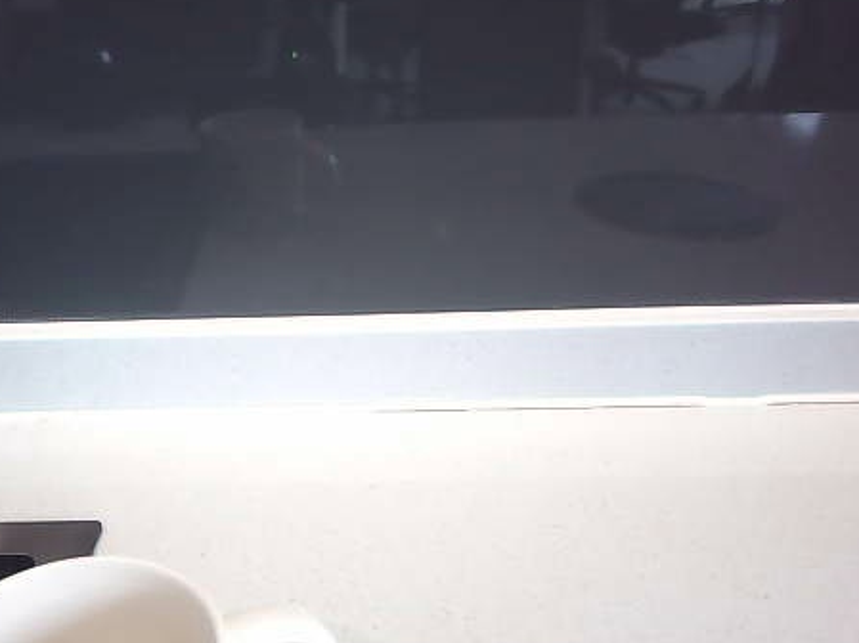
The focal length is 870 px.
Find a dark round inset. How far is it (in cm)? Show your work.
Pixel: (672, 203)
Endpoints: (576, 194), (780, 216)
Apparent span = √((780 - 576)² + (216 - 194)²) = 205 px
Real span ≈ 11.5 cm
Depth = focal length · real span / apparent span = 870 · 11.5 / 205 = 48.8 cm
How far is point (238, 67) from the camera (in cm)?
45.3
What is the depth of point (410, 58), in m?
0.450
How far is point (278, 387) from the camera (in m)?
0.515
